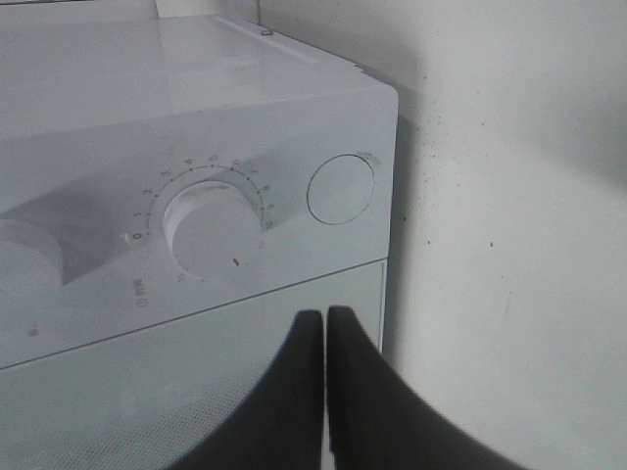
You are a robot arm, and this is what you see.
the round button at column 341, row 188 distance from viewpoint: 8.9 inches
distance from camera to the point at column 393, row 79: 10.0 inches
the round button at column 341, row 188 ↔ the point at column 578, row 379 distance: 4.7 inches
